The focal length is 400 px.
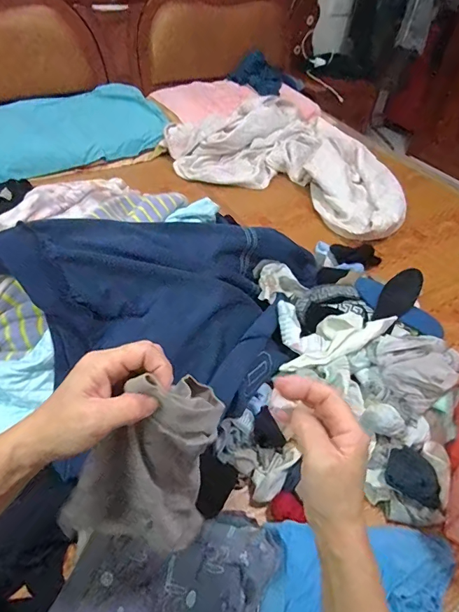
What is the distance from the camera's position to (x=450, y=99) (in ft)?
7.410

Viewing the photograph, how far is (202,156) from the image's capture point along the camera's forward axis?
1.401 meters

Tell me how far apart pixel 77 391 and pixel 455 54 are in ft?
8.866

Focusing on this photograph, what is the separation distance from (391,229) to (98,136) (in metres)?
1.055

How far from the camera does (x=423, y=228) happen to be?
4.211 feet

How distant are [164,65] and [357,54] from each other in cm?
112.9

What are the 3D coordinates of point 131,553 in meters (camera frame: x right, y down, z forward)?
(-0.140, 0.356, 0.581)

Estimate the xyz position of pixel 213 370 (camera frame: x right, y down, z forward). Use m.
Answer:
(-0.029, 0.115, 0.720)

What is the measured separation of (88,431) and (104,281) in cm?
41.8

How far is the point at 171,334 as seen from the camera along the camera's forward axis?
27.05 inches

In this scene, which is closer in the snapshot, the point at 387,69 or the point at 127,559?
the point at 127,559

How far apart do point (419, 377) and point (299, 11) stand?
1.977m

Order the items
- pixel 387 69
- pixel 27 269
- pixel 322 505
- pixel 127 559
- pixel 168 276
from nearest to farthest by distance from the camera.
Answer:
pixel 322 505 → pixel 127 559 → pixel 27 269 → pixel 168 276 → pixel 387 69

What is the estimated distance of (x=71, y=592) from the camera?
54.0 cm

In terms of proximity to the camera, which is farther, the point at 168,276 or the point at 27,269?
the point at 168,276

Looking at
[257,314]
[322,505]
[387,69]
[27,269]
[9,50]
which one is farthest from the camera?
[387,69]

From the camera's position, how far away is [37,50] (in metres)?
1.541

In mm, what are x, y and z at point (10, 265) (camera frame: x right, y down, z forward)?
(-346, -65, 638)

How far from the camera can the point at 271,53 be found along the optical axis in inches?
79.42

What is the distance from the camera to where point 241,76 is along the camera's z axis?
5.790 feet

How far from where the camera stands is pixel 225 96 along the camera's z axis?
1.743 meters

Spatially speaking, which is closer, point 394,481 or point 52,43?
point 394,481

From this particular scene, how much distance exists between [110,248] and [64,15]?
52.74 inches
